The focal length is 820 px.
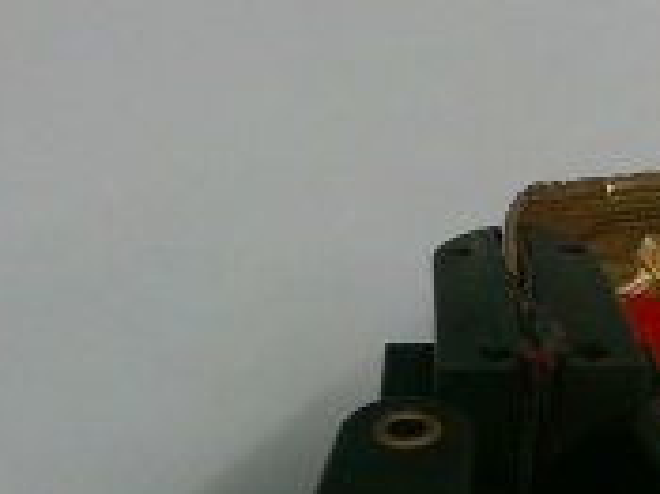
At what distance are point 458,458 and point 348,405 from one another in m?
0.133

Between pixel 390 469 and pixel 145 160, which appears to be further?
pixel 145 160

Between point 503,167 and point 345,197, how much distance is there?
0.049 metres

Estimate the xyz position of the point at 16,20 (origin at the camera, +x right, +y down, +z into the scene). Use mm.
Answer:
(-106, -78, 299)

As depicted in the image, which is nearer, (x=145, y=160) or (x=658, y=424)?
(x=658, y=424)

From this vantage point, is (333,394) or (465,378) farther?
(333,394)

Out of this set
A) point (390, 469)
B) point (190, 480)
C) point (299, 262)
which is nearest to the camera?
point (390, 469)

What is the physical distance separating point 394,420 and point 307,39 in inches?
9.00

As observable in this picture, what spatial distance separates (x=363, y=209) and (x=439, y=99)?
0.052 meters

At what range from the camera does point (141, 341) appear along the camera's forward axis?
0.215 metres

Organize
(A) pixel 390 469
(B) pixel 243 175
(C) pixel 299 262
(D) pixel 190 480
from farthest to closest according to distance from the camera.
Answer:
(B) pixel 243 175
(C) pixel 299 262
(D) pixel 190 480
(A) pixel 390 469

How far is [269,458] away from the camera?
0.193 m

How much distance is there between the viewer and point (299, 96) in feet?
0.879

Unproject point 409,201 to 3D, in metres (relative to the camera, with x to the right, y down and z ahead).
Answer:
(0.024, -0.013, 0.238)

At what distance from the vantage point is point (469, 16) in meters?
0.288

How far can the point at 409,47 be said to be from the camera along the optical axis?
11.01 inches

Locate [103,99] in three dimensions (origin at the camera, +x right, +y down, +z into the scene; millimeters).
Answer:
(-71, -46, 272)

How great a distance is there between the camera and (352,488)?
6.5cm

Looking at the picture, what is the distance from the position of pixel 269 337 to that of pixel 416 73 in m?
0.109

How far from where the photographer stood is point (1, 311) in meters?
0.224

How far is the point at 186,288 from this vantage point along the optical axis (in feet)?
0.736

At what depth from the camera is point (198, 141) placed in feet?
0.845

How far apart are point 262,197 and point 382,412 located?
0.561ft
